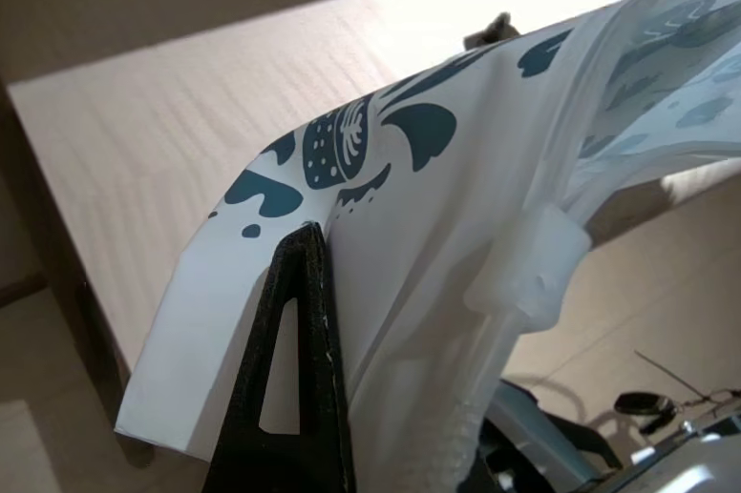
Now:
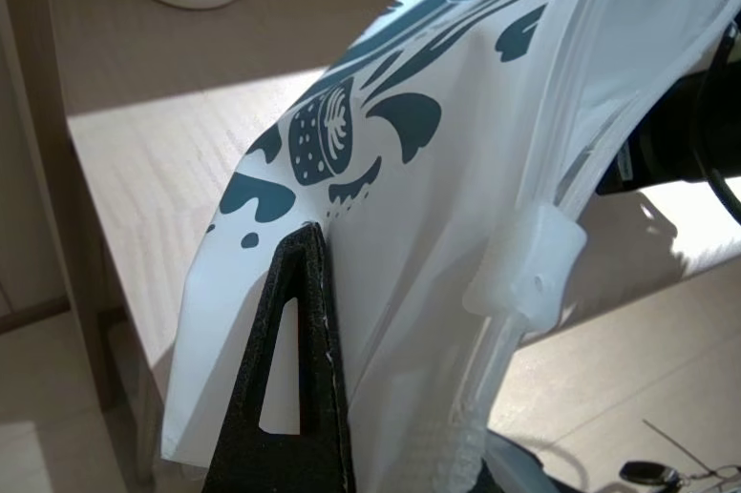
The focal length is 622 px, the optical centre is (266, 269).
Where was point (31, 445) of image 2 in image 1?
[25, 424]
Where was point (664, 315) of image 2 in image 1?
[652, 243]
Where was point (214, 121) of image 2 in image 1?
[168, 78]
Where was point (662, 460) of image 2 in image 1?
[655, 389]
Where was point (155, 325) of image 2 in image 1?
[122, 304]
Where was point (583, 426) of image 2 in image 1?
[575, 358]
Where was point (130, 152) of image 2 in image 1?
[79, 118]
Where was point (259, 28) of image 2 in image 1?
out of view
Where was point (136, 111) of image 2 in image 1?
[82, 73]
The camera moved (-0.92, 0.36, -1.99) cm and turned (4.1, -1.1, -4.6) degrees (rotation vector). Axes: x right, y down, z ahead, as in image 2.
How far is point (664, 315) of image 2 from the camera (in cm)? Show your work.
In image 1: (652, 243)
Lens distortion: small
With the camera's turn undone = (652, 243) rotated by (-4.1, 1.1, 4.6) degrees = (668, 319)
Parallax in x = 668 − 664 = 4 px, too small to triangulate
Estimated depth ≈ 137.2 cm
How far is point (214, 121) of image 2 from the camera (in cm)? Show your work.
In image 1: (168, 78)
Lens distortion: small
With the camera's turn undone = (168, 78) rotated by (-4.1, 1.1, 4.6) degrees = (195, 120)
Parallax in x = 195 − 214 = -19 px
Pixels from centre = 195 − 266 = -71 px
Depth = (focal length × move right − pixels from centre × move ahead) / parallax = (622 × (-0.92) − (-71) × (-1.99)) / (-19) = (-572.24 − 141.29) / (-19) = -713.53 / (-19) = 37.6 cm
